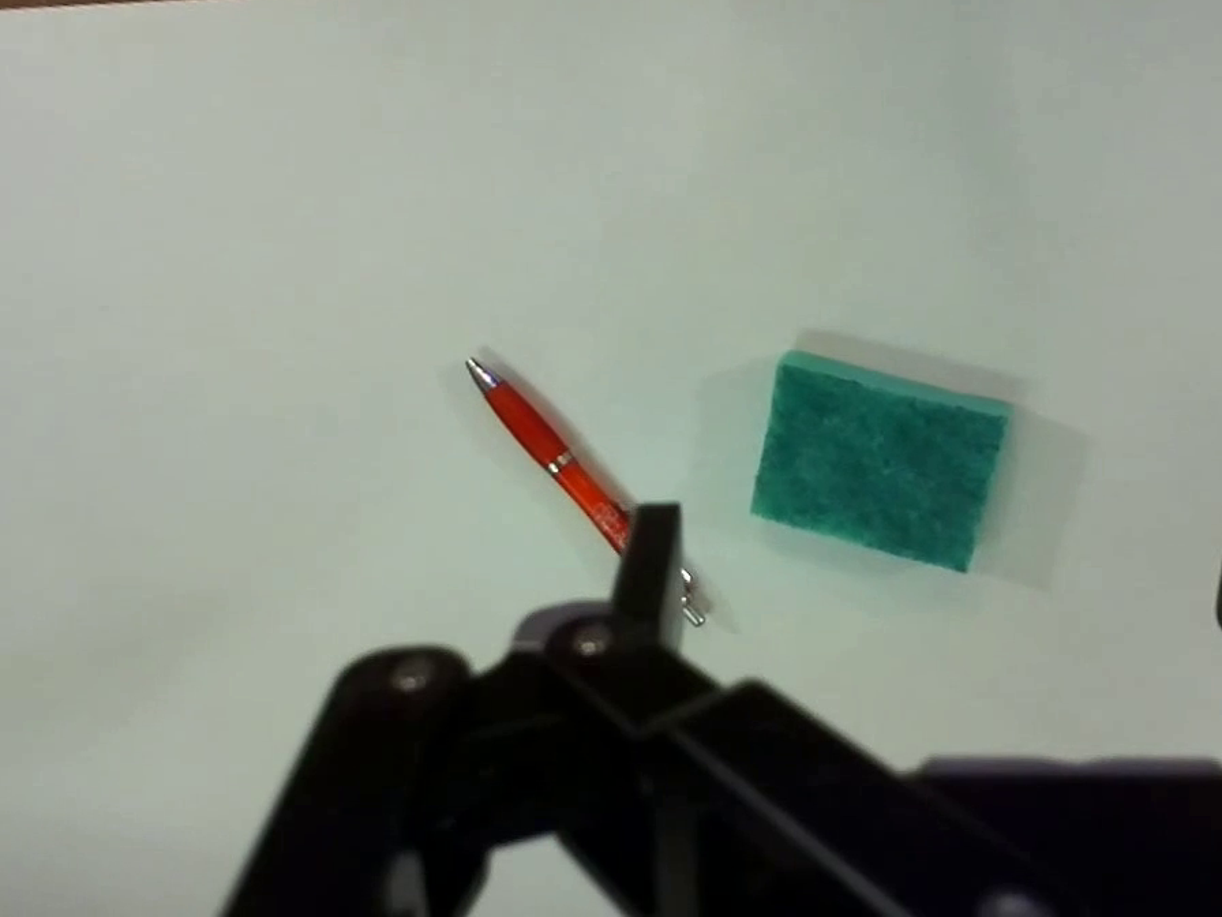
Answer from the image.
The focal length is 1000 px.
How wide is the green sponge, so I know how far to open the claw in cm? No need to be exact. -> 8 cm.
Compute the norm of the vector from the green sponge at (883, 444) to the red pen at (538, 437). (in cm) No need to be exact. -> 14 cm.
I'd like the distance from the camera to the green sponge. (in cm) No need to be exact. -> 35 cm.
